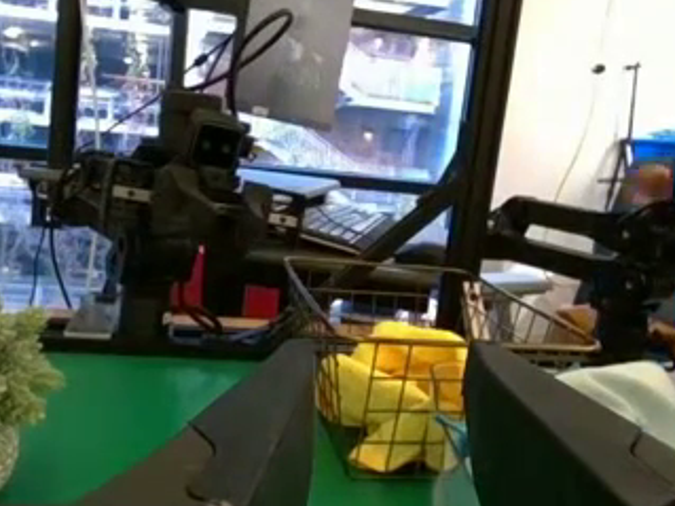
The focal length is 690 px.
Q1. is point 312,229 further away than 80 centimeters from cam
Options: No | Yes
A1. Yes

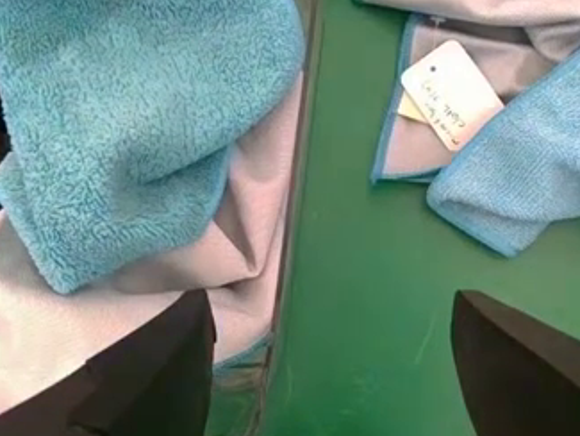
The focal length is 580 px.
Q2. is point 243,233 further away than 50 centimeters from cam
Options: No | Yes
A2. No

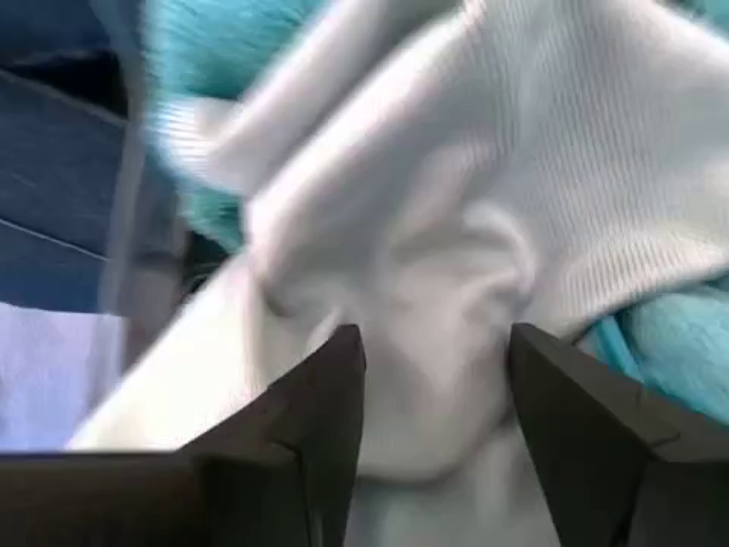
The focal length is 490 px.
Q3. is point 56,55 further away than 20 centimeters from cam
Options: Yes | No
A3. Yes

